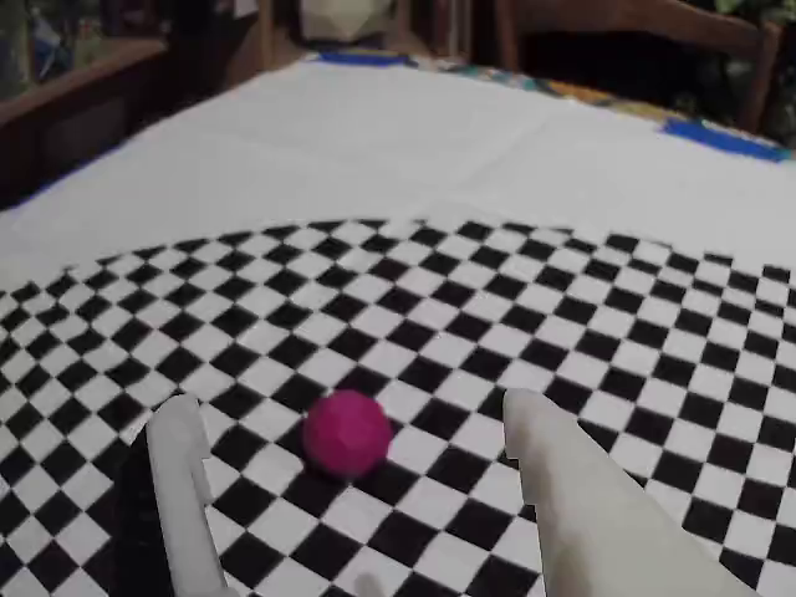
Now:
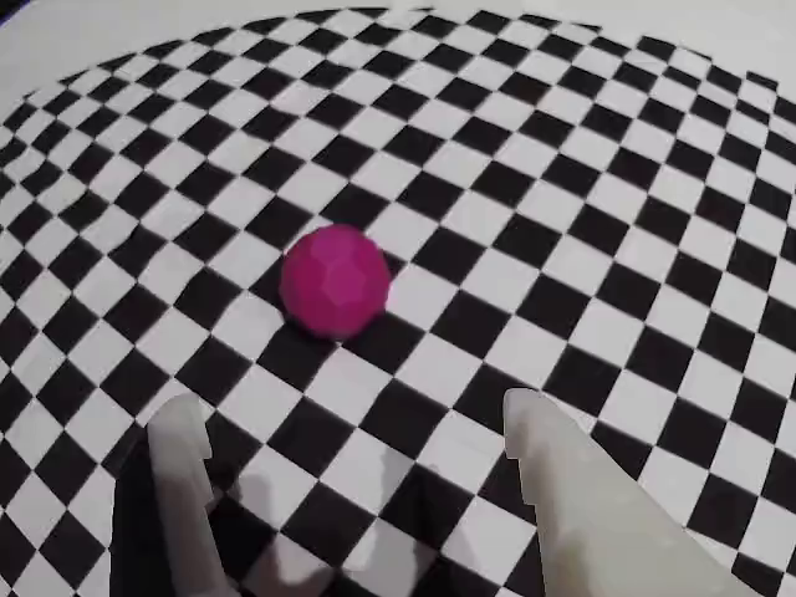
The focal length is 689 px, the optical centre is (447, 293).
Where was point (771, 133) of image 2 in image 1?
[724, 303]
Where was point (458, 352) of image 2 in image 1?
[447, 490]
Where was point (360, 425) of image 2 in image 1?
[367, 544]
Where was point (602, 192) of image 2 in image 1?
[570, 366]
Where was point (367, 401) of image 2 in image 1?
[373, 525]
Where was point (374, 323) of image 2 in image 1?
[379, 469]
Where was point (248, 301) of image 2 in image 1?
[273, 451]
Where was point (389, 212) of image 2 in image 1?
[392, 386]
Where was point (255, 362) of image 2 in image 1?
[280, 496]
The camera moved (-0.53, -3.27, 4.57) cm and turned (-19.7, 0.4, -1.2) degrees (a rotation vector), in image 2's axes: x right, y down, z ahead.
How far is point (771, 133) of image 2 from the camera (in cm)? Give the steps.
In image 1: (724, 303)
Lens distortion: too large to triangulate
Depth ≈ 28.5 cm
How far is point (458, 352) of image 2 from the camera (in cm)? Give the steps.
In image 1: (447, 490)
Lens distortion: too large to triangulate
Depth ≈ 21.5 cm
